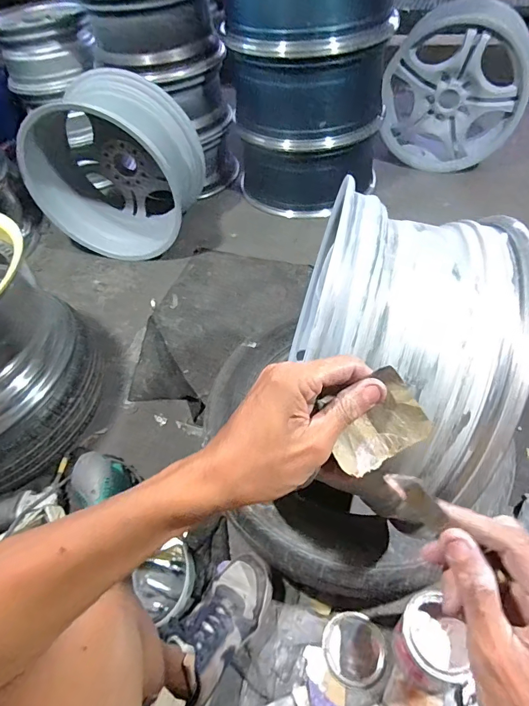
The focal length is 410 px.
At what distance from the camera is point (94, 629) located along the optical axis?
28.2 centimetres

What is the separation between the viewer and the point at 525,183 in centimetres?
140.2

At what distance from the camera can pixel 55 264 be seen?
1.334 meters

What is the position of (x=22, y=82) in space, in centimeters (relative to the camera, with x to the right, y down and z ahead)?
(-78.0, -87.0, 131.2)

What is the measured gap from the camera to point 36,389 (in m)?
0.814

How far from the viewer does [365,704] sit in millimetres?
606

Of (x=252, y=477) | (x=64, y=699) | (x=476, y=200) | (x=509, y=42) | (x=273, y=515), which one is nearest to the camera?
(x=252, y=477)

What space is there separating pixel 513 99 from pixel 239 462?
1.529m

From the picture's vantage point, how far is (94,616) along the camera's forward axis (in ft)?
0.929

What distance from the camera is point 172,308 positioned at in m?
1.146

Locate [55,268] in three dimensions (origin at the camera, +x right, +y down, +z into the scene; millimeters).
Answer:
(-678, -272, 1320)

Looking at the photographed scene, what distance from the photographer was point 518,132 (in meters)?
1.506

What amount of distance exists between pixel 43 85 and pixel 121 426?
119.2 cm

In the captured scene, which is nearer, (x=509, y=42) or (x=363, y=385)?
(x=363, y=385)

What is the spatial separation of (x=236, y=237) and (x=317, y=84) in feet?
1.629

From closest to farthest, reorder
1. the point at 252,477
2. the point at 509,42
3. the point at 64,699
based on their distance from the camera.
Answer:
the point at 252,477
the point at 64,699
the point at 509,42

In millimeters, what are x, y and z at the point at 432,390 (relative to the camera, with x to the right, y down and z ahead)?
(173, 38, 421)

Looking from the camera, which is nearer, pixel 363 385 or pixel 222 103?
pixel 363 385

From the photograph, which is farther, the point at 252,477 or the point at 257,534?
the point at 257,534

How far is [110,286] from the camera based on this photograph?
1250 mm

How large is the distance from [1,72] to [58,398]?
1.511 m

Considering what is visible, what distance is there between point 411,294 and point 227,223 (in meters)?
1.010

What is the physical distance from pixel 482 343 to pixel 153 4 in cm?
133.6
